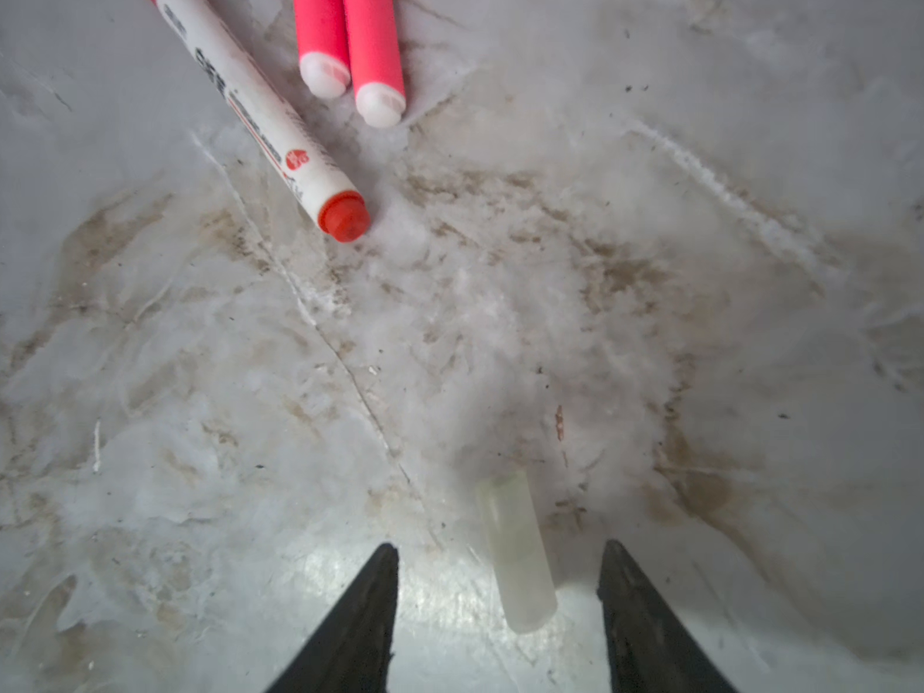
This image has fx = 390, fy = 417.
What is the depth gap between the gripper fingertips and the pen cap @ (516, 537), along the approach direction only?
18 millimeters
